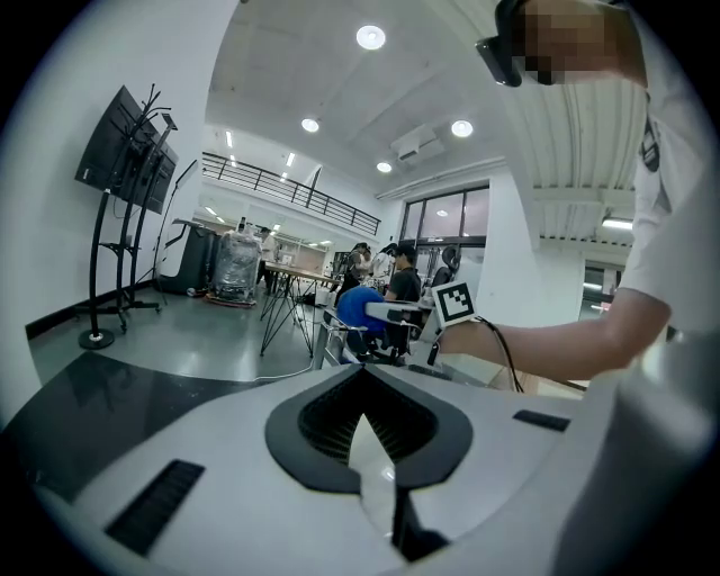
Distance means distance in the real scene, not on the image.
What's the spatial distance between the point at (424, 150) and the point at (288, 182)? Approximately 16.3 feet
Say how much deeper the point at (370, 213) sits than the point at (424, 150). Approximately 9.2 feet
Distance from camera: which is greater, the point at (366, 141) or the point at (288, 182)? The point at (288, 182)
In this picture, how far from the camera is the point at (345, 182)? Approximately 20.8 feet
